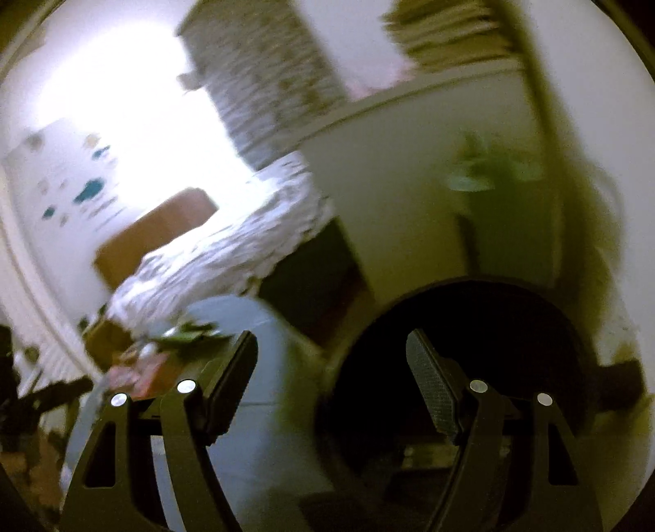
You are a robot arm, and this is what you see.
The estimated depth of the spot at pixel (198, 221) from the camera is 2.57 metres.
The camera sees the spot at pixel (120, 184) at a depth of 1.90 metres.
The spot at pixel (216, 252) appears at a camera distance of 1.45 metres.
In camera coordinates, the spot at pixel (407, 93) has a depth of 0.40 metres.
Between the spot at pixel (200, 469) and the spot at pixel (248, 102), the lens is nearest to the spot at pixel (200, 469).
